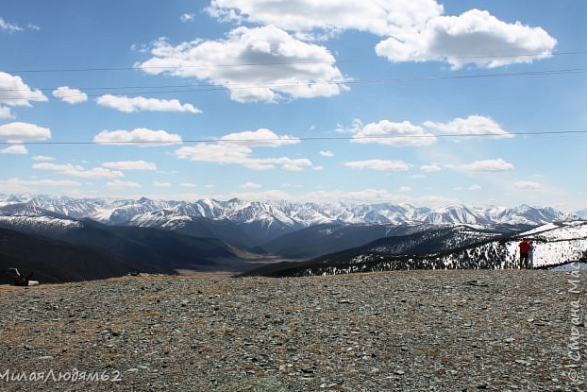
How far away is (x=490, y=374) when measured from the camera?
15.3 meters

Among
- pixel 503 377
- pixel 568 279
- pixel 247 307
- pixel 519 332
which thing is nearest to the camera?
pixel 503 377

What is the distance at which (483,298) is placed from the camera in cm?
2512

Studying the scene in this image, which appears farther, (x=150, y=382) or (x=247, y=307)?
(x=247, y=307)

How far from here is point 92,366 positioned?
56.3 feet

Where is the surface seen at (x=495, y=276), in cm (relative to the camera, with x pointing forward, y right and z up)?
(3150, 1468, -585)

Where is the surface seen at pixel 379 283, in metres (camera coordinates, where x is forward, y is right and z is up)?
(30.33, 6.04, -6.17)

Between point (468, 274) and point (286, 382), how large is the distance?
2294 cm

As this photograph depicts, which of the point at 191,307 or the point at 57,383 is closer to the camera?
the point at 57,383

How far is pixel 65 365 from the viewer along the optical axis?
17430 mm

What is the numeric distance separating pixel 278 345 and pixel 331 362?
9.45 ft

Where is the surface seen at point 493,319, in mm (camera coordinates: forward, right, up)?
(20884, 9592, -5960)

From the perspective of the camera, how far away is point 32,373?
55.4ft

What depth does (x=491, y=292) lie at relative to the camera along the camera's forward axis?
26.4m

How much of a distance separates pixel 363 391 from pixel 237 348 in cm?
622

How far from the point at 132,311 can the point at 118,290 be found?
676 centimetres

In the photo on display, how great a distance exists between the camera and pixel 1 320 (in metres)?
24.2

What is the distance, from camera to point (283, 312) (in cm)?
2318

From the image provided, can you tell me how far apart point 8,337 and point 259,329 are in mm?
12400

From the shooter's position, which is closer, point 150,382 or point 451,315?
point 150,382

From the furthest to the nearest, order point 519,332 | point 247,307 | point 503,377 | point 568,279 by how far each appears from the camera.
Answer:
point 568,279, point 247,307, point 519,332, point 503,377

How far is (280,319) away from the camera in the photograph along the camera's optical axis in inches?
860

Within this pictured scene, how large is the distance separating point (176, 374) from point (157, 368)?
3.41 ft
